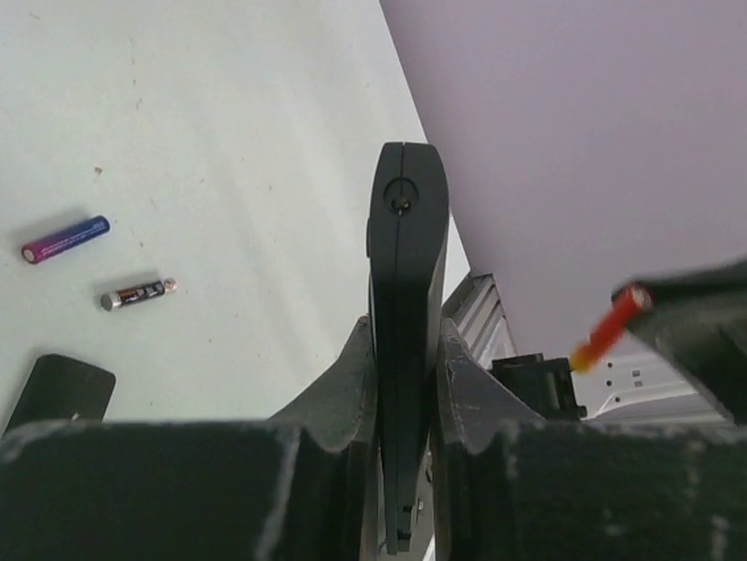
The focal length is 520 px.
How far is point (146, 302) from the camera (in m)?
0.296
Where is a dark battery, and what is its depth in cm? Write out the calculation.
Position in the image: (139, 294)
Edges: (102, 303), (175, 283)
Apparent span = √((175 − 102)² + (303 − 283)²) = 76 px
Physical span ≈ 4.1 cm
Distance from the camera = focal length × physical span / apparent span = 520 × 4.1 / 76 = 28.1 cm
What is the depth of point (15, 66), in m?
0.261
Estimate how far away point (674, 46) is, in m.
0.660
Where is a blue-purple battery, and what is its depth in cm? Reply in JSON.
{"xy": [57, 242], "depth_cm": 25.1}
